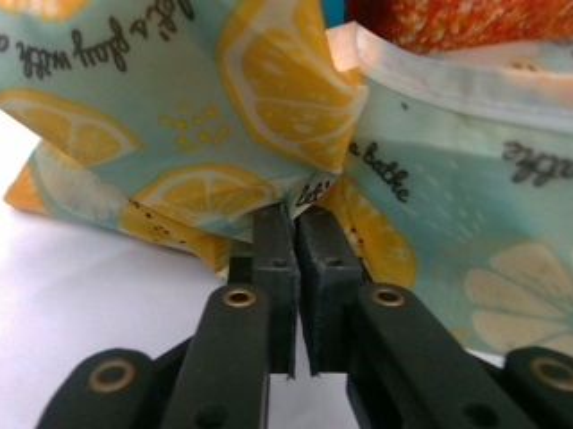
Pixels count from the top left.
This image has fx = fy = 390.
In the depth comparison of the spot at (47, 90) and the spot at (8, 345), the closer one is the spot at (47, 90).
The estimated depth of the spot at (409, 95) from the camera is 81mm.
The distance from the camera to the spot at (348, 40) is 80mm.
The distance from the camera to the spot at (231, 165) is 90mm.
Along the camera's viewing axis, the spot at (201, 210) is 94mm out.
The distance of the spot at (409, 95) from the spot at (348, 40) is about 17mm.
